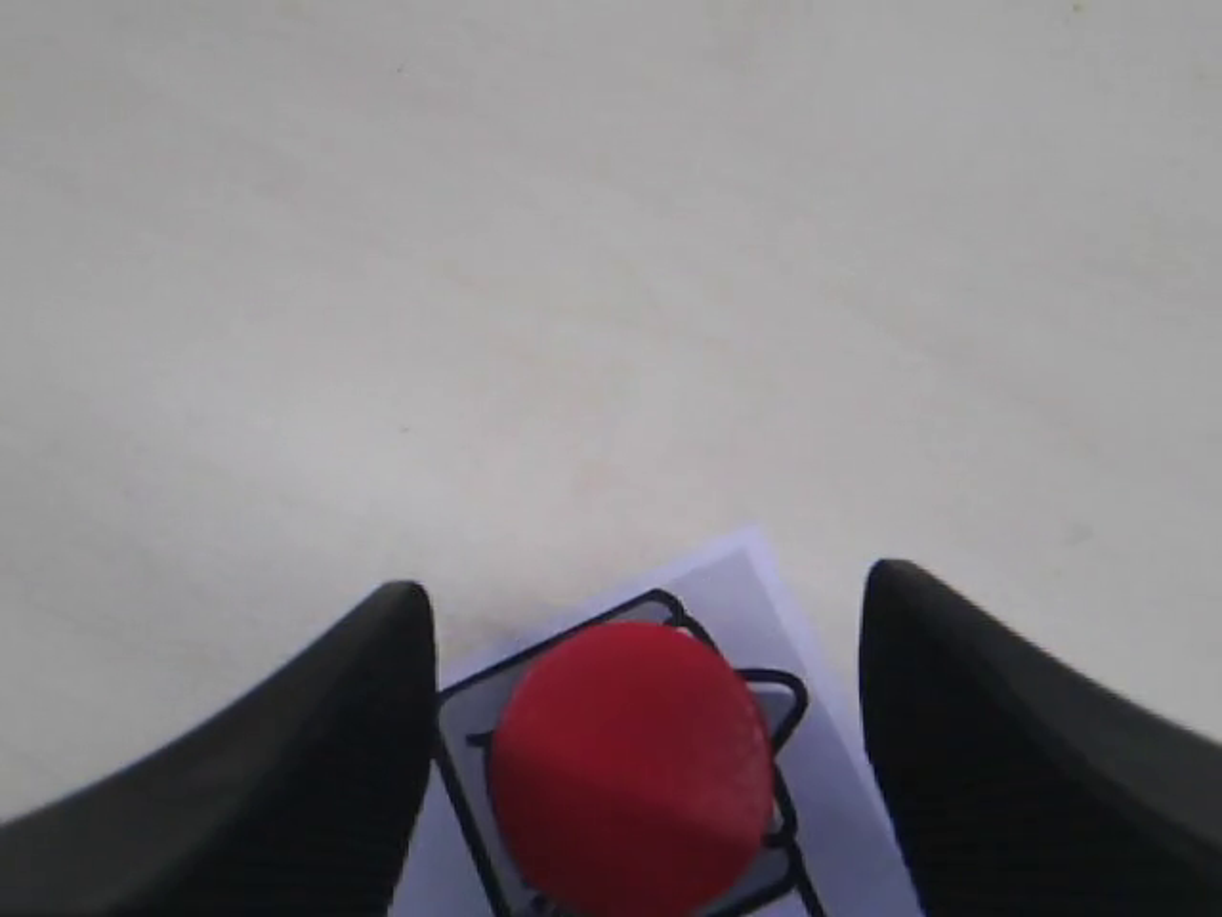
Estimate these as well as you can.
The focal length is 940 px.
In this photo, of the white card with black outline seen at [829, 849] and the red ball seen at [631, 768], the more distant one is the white card with black outline.
